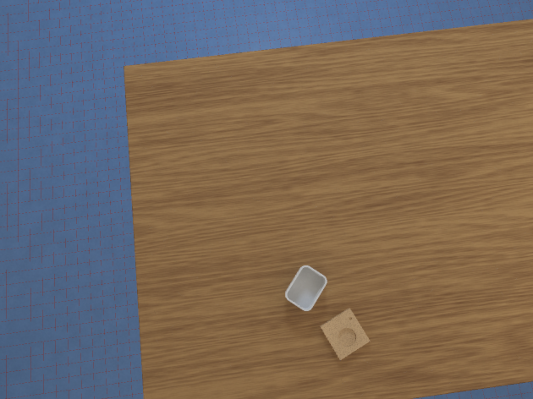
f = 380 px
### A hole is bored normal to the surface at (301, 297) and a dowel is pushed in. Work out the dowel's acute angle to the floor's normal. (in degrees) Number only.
0

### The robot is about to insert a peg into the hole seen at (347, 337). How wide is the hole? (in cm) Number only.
3.2

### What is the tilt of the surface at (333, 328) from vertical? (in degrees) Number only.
90

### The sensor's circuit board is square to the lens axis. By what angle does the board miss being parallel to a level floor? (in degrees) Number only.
12

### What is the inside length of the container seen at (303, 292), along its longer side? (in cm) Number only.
6.6

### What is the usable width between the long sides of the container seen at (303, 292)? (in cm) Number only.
4.8

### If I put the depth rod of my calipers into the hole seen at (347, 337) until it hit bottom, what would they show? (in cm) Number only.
0.5

